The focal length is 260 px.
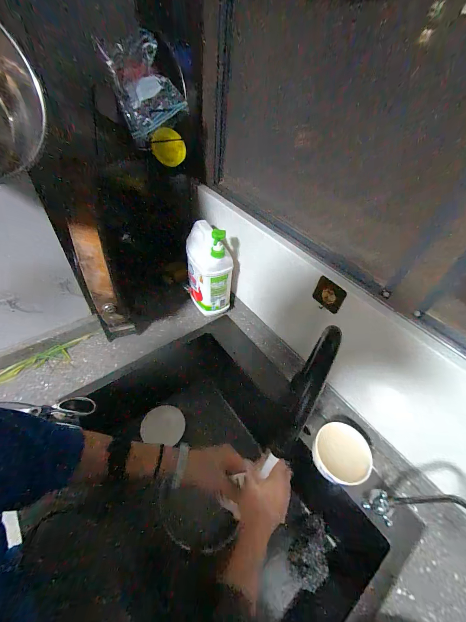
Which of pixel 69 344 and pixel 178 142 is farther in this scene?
pixel 69 344

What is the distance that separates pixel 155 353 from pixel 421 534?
2.083 ft

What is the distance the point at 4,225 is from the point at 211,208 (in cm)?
40.9

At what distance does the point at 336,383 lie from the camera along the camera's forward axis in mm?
566

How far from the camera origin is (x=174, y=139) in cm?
55.7

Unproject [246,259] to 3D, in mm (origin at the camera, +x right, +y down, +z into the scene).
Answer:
(35, -133, 667)

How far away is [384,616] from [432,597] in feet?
0.282

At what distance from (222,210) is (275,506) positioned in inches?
23.30

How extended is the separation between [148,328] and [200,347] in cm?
15.2

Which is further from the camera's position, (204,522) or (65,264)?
(65,264)

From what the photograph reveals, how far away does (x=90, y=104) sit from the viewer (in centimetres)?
46.8

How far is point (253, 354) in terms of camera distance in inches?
27.15

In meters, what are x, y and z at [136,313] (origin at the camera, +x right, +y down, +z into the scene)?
(-0.267, 0.006, 0.723)

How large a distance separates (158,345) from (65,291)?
0.808 feet

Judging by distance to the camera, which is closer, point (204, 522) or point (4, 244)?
point (204, 522)

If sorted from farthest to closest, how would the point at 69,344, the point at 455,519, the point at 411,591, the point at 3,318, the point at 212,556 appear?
the point at 69,344 → the point at 3,318 → the point at 455,519 → the point at 411,591 → the point at 212,556

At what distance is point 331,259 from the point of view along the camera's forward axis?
0.483 metres

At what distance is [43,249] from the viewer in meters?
0.505

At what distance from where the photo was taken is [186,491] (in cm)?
37.9

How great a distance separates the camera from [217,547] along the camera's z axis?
339 mm

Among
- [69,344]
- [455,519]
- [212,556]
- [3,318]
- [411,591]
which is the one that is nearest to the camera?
[212,556]

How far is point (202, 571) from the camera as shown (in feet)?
1.049

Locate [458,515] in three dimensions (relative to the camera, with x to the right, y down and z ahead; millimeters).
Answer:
(394, 358, 457)
